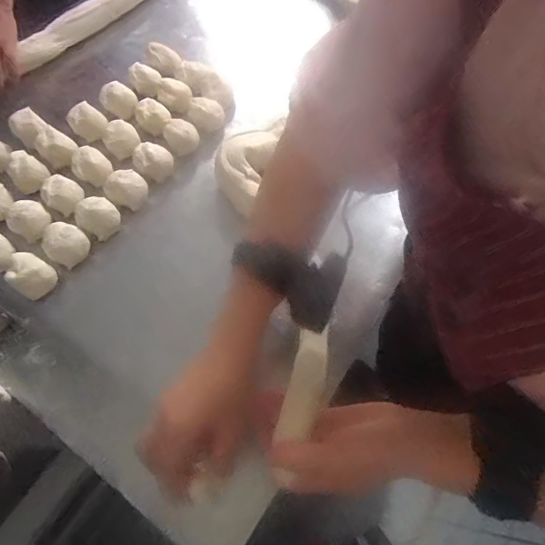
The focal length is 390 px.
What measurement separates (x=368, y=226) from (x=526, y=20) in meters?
0.347

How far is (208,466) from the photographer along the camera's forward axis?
1.126 ft

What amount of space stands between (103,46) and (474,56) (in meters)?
0.742

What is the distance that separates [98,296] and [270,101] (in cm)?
91.7

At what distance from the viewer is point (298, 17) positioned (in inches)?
44.24

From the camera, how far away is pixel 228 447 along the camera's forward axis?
1.151 ft

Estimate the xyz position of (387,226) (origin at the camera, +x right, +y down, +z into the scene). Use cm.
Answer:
(15.3, -6.1, 51.1)

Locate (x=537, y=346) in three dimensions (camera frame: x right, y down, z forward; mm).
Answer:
(130, 36, 189)

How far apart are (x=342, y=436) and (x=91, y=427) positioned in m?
0.316

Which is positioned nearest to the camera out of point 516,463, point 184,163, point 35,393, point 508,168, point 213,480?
point 508,168

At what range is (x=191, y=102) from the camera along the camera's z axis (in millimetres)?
571

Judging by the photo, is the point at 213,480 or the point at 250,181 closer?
the point at 213,480

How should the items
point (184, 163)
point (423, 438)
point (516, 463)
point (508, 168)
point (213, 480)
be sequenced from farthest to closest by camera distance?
point (184, 163) > point (213, 480) > point (423, 438) > point (516, 463) > point (508, 168)

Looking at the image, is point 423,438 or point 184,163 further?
point 184,163

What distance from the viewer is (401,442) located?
0.990ft

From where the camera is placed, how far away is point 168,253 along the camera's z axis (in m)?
0.506

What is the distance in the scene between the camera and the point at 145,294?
0.500m

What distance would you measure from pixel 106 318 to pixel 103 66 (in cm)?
51.0

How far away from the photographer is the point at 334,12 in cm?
75.5

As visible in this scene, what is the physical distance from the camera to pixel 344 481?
289 mm

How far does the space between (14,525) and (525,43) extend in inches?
30.75

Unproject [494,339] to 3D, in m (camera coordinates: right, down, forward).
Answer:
(0.121, 0.036, 0.211)

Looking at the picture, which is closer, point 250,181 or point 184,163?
point 250,181
